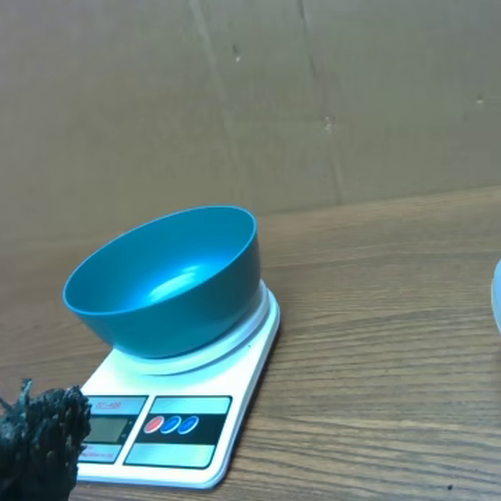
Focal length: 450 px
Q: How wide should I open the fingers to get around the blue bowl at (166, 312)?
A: 14.1 cm
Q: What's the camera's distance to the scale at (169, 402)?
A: 34.3 cm
